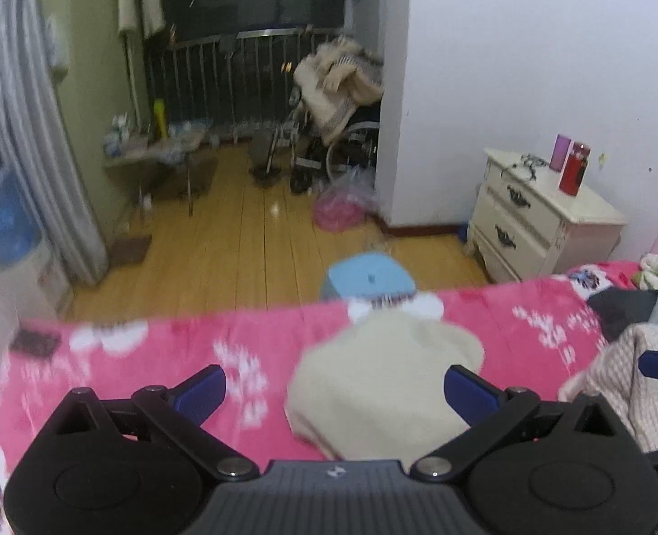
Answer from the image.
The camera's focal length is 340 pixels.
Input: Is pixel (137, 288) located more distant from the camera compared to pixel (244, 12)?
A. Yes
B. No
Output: B. No
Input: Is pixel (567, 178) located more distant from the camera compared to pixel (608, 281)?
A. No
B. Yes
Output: B. Yes
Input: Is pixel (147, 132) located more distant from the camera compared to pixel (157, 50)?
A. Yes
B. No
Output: B. No
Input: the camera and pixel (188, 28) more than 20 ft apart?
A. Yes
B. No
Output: B. No
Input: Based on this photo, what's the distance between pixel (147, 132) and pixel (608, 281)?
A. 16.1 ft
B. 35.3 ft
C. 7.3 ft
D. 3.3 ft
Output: C. 7.3 ft
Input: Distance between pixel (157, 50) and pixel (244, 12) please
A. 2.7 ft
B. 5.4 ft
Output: A. 2.7 ft
